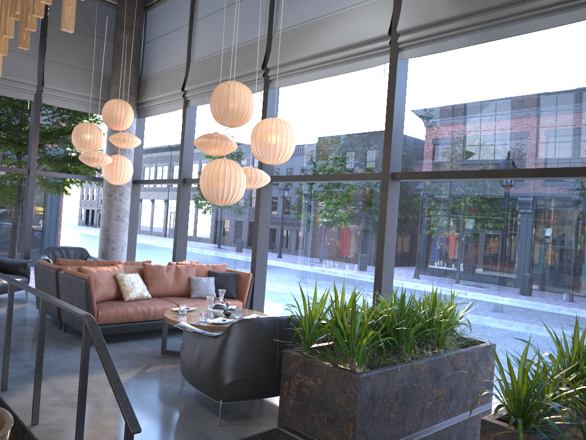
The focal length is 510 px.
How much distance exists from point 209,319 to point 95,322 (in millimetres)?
2276

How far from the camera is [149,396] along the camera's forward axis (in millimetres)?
3997

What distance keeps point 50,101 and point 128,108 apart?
2.07m

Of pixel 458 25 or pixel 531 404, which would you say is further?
pixel 458 25

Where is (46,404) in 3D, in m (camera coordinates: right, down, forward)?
(-1.79, 1.34, 3.69)

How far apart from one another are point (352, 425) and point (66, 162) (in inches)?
385

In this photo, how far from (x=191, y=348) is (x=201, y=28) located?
5.93 metres

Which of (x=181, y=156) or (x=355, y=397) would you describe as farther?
(x=181, y=156)

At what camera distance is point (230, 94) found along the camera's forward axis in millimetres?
5110

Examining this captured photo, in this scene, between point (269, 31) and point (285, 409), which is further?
point (269, 31)

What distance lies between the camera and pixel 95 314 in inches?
208

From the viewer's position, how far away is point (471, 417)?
4078 mm

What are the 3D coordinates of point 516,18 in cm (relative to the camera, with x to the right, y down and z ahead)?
(192, -173, 436)

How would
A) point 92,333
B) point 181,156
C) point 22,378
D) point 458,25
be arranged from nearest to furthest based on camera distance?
point 92,333
point 22,378
point 458,25
point 181,156

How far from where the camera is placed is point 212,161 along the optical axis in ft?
16.5

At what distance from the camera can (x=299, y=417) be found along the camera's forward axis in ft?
11.3

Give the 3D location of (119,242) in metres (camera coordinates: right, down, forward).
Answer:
(-3.15, 0.41, 9.23)

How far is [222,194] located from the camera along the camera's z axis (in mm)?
4946

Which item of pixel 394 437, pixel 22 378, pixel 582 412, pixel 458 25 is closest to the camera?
pixel 582 412

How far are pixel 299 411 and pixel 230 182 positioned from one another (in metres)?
2.32

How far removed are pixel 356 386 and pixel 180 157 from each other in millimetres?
6023

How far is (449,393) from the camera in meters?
3.83

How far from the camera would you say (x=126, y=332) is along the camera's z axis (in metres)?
5.53
